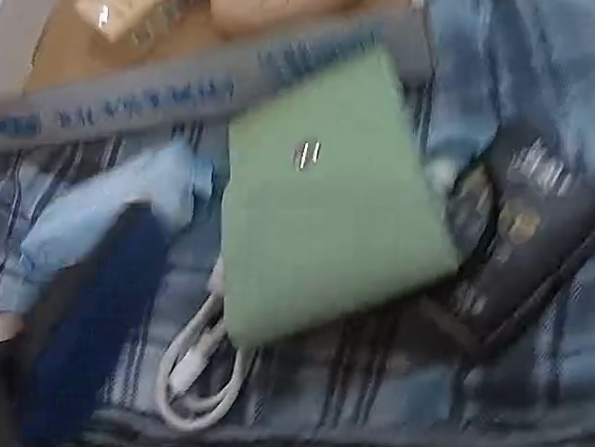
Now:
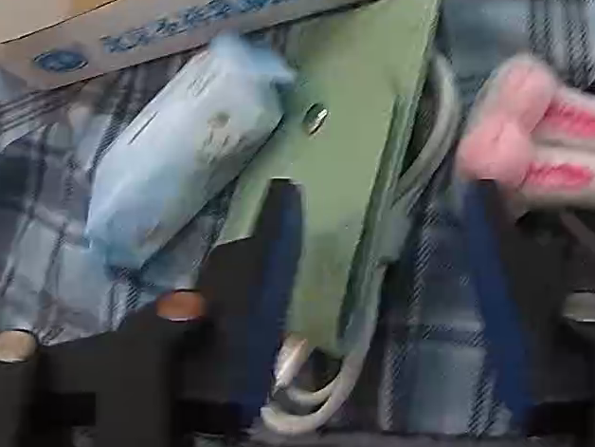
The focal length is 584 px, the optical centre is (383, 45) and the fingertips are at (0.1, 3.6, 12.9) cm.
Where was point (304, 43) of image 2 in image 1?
[210, 143]
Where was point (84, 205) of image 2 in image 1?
[19, 250]
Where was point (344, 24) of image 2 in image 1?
[245, 122]
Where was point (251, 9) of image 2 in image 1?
[176, 105]
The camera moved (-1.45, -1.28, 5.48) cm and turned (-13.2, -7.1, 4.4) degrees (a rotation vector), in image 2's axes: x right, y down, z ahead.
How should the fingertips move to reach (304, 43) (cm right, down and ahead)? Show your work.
Same point in image 1: (210, 143)
Lens distortion: too large to triangulate
Estimated depth ~ 18.9 cm
Right of the camera = (x - centre x) * depth / focal length = (304 - 383) * 18.9 / 584 = -2.6 cm
Down from the camera = (y - centre y) * depth / focal length = (43 - 45) * 18.9 / 584 = -0.1 cm
Offset = (right, down, depth) - fingertips = (-2.6, -0.1, 18.9) - (0.1, 3.6, 12.9) = (-2.7, -3.7, 6.0) cm
Would the fingertips close on that exact spot? no
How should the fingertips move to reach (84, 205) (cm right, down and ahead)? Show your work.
Same point in image 1: (19, 250)
Lens distortion: too large to triangulate
Estimated depth ~ 19.5 cm
Right of the camera ~ -11.4 cm
Down from the camera ~ 6.1 cm
Offset = (right, down, depth) - fingertips = (-11.4, 6.1, 19.5) - (0.1, 3.6, 12.9) = (-11.5, 2.5, 6.6) cm
Would the fingertips close on that exact spot? no
